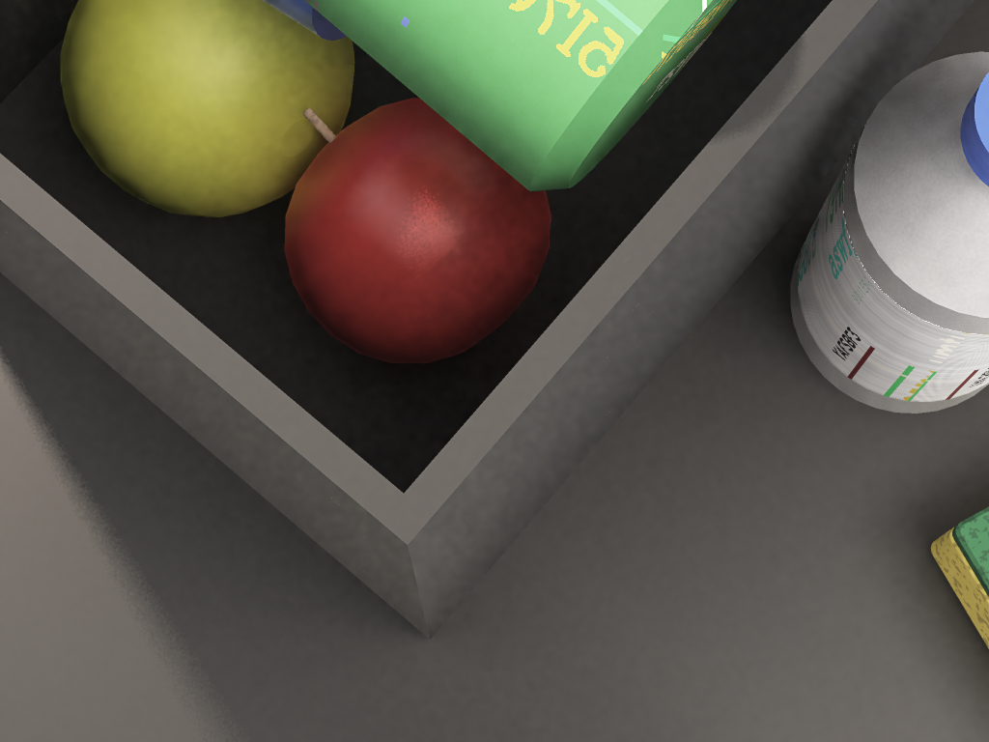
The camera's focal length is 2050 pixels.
Question: Along the optical axis, what's the offset from the spot at (648, 71) to the spot at (645, 726)? Report lengths in centimeters. Round it.
Answer: 14cm.

Question: Given 30cm, is the spot at (75, 83) nearer the camera than that?
Answer: Nope.

Question: What distance separates the spot at (37, 33) from the spot at (648, 71)? Report lengths in centimeters. Round it.
Answer: 23cm.

Question: Estimate the real-world distance between the spot at (408, 619) and the spot at (452, 115). Report lengths in centimeters. Round it.
Answer: 17cm.

Question: Give me the range from the camera to the spot at (408, 619). Report lengths in centimeters. Round it.
Answer: 55cm.

